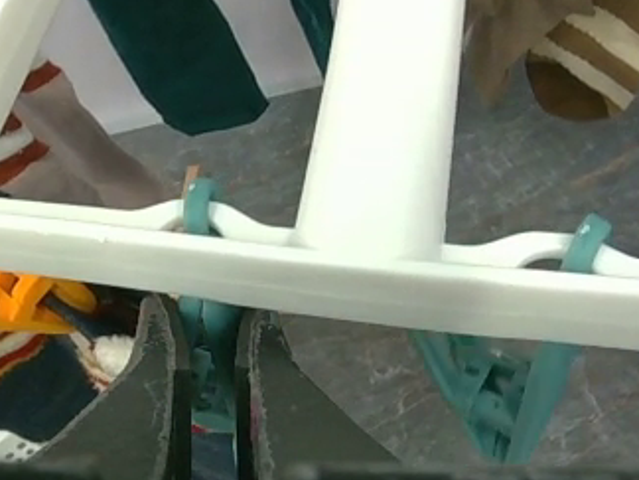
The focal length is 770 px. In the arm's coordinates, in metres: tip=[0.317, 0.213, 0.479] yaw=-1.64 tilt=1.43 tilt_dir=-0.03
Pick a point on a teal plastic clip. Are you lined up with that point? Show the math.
Teal plastic clip: at (196, 212)
Going straight down, the gripper lands at: (220, 320)
Error right in the image ≈ 0.003 m
Error up in the image ≈ 0.008 m
Image right, in the arm's axes = (cos(yaw), sin(yaw)) = (cos(-1.64), sin(-1.64)) = (-0.069, -0.998)
Image up, in the arm's axes = (-sin(yaw), cos(yaw)) = (0.998, -0.069)
Move = error right × image right + error up × image up = 0.003 × (-0.069, -0.998) + 0.008 × (0.998, -0.069) = (0.008, -0.004) m
Target = tip + move = (0.317, 0.213) + (0.008, -0.004) = (0.325, 0.209) m
Distance to move = √(0.008² + (-0.004)²) = 0.009 m
Lined up (within 0.02 m)? 0.009 < 0.02, so yes
